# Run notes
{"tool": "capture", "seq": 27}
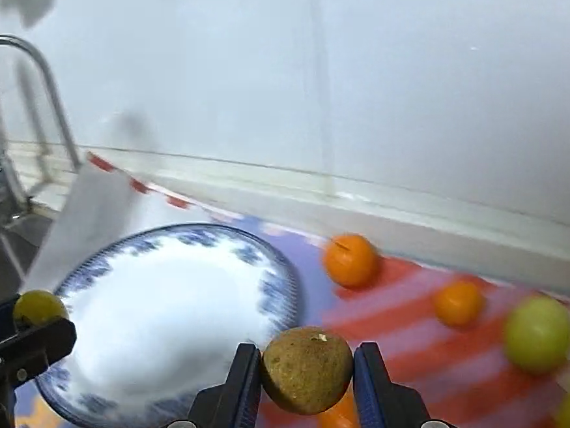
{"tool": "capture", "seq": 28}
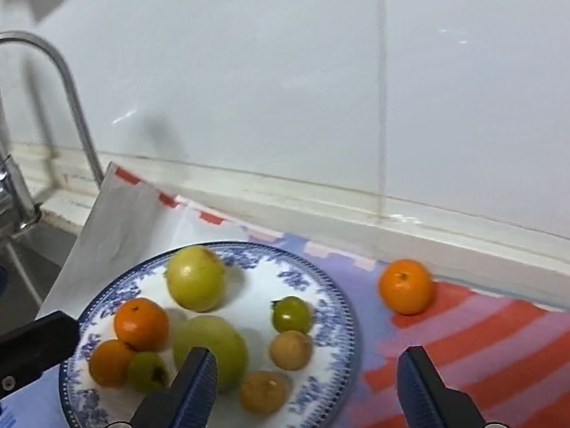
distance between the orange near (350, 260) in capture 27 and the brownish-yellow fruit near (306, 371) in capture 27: 18.9 cm.
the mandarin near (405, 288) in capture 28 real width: 4.3 cm.
